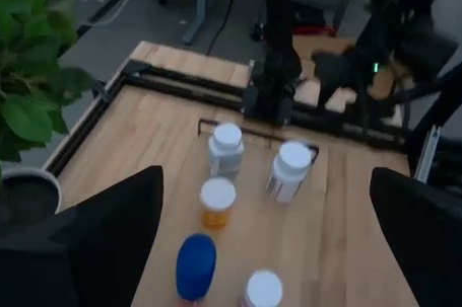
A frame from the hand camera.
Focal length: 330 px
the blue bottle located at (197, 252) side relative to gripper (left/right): left
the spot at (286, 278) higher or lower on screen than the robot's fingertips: lower
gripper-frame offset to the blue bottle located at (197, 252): left 2.3 inches, then down 7.2 inches, then forward 7.0 inches
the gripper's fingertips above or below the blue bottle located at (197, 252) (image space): above
